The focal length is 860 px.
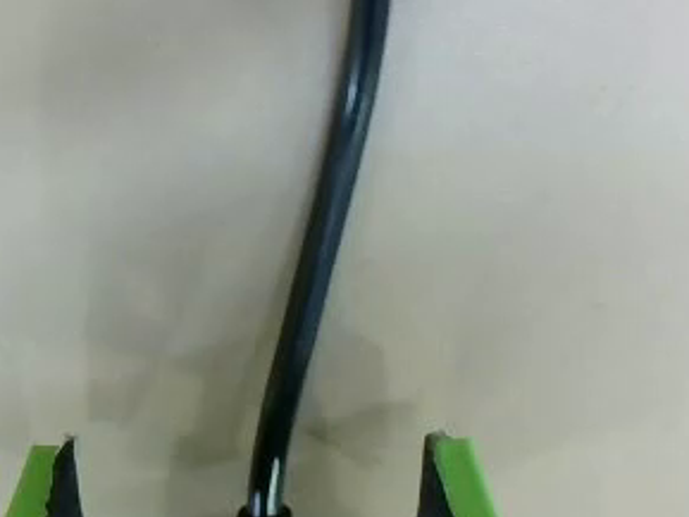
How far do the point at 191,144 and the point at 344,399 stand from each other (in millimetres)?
57

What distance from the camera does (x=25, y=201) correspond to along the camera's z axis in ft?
0.493

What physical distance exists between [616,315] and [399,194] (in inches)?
2.02

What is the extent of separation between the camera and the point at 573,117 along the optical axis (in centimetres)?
15.5

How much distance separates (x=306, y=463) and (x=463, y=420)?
33 millimetres

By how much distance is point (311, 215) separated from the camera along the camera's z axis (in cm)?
15.4

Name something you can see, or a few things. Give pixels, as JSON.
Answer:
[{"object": "cable", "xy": [337, 129]}]

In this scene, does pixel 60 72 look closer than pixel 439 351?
Yes

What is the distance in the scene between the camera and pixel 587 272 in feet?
0.540

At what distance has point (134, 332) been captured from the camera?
0.524 feet

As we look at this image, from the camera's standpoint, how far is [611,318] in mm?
168

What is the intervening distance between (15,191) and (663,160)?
4.81 inches

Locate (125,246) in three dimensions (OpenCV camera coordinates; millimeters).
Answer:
(-40, -2, 155)

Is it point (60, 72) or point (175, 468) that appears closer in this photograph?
point (60, 72)

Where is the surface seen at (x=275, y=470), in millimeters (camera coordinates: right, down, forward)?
(-12, 40, 160)

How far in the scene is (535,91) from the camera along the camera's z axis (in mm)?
153

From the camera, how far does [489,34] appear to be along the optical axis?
14.9 cm

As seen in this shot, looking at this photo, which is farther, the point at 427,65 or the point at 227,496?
the point at 227,496
